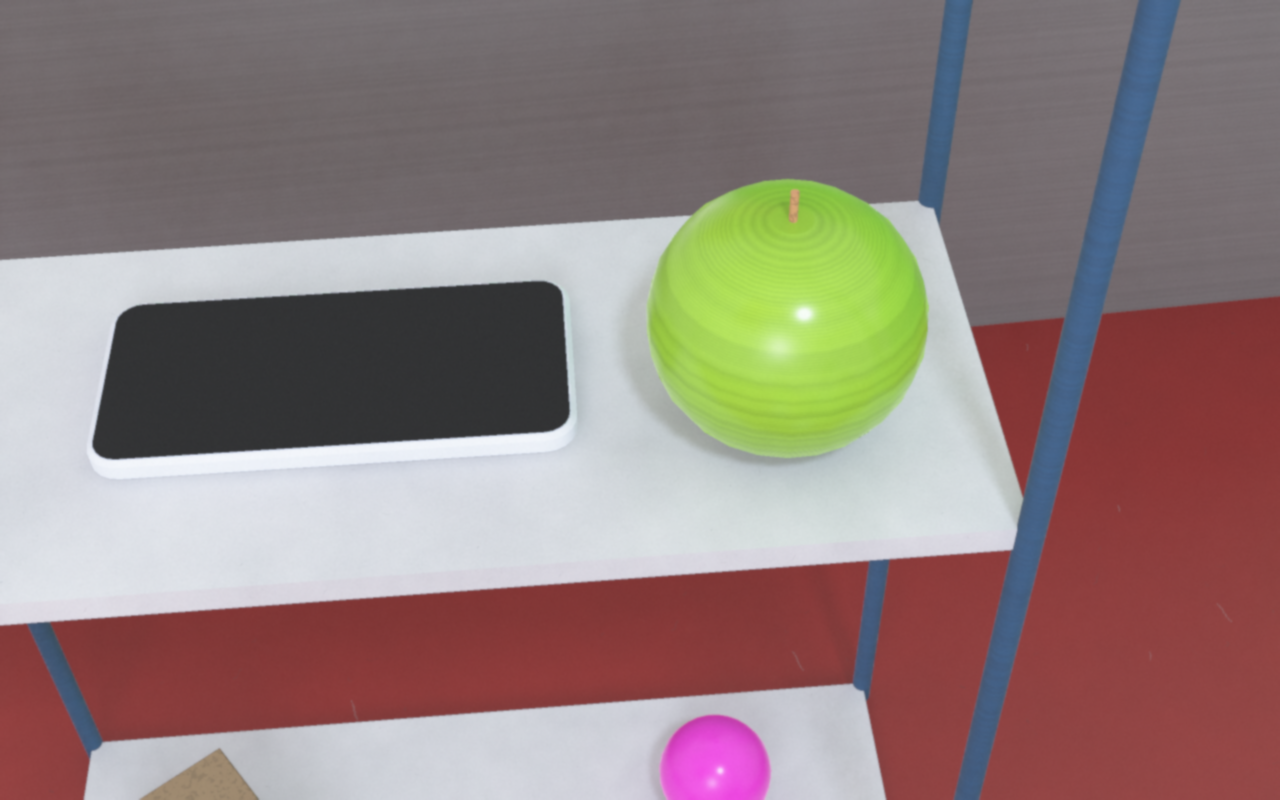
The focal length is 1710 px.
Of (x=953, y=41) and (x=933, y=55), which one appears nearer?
(x=953, y=41)

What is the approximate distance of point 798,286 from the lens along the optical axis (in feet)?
1.554

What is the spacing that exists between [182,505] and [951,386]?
242 mm

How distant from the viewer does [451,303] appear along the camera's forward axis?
1.852ft

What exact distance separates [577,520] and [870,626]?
1.026 feet

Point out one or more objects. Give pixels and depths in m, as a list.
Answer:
- phone (335,379): 0.541 m

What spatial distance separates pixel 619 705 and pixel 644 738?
2.2 centimetres

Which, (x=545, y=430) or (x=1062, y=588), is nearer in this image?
(x=545, y=430)

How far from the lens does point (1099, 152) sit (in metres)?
0.928

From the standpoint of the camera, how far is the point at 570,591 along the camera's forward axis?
0.884 m

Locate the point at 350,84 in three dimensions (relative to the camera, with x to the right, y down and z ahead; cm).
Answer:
(-14.1, -15.4, 83.6)

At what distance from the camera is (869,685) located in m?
0.827

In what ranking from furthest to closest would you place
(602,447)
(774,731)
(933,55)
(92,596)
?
(933,55), (774,731), (602,447), (92,596)

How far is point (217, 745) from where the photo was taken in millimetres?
812

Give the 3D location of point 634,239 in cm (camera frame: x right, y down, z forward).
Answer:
(-0.2, -5.6, 59.8)

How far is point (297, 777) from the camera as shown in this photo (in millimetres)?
799

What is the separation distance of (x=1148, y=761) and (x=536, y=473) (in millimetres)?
422

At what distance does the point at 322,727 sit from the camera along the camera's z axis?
2.683 feet
